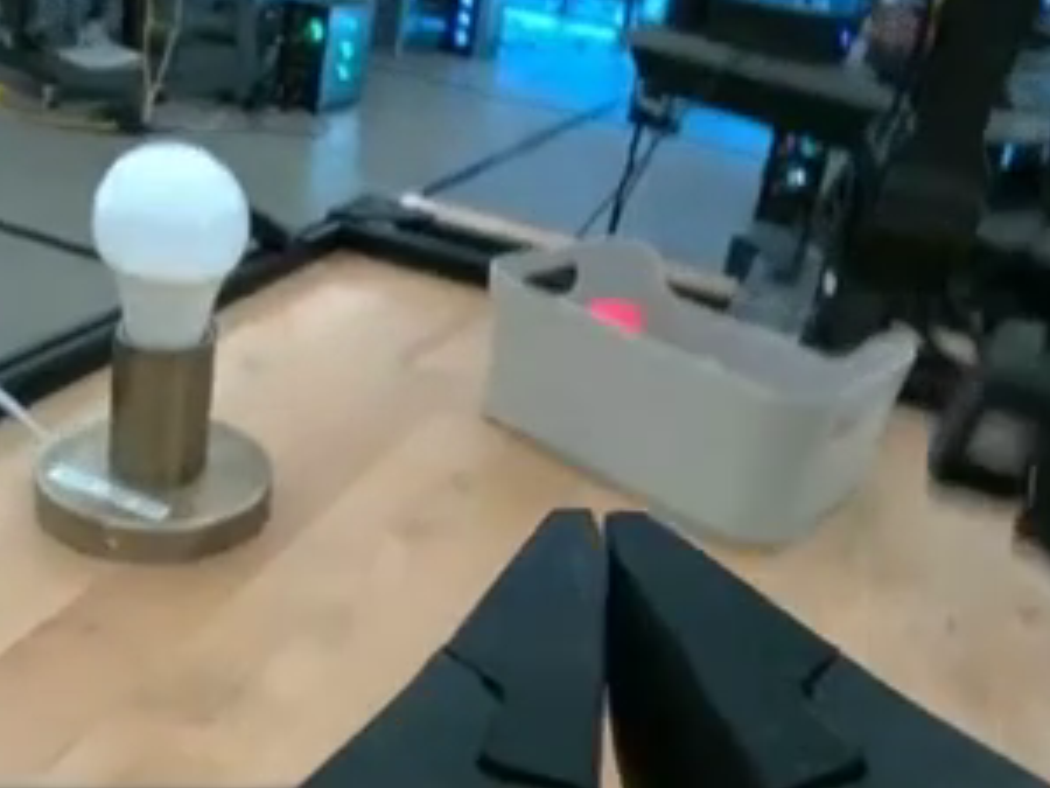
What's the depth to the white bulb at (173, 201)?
41.8 cm
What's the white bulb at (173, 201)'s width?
5.4 cm
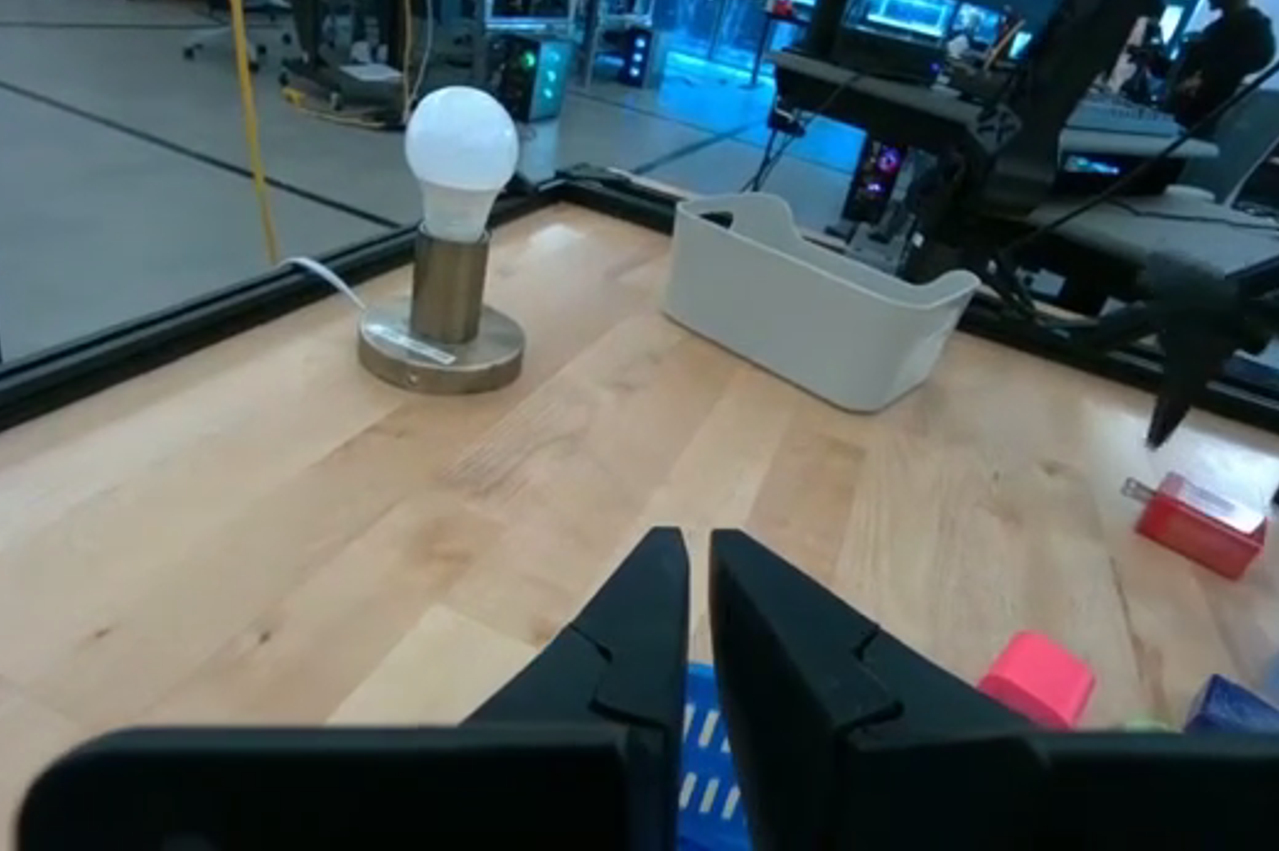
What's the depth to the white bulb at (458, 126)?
39.9 cm
